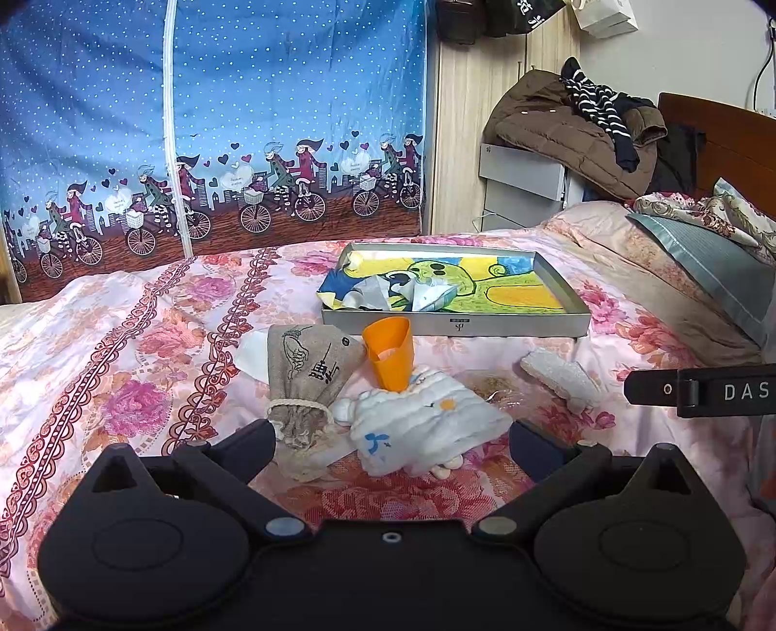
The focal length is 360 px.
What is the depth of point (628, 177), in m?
0.79
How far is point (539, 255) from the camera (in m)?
0.64
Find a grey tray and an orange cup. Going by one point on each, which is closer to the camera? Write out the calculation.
Grey tray: pixel (572, 323), depth ≈ 44.3 cm
Orange cup: pixel (389, 336), depth ≈ 39.3 cm
Compare the depths: 39.3 < 44.3
Closer: orange cup
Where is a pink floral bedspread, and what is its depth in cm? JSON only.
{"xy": [127, 358], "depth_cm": 37.1}
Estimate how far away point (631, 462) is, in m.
0.08
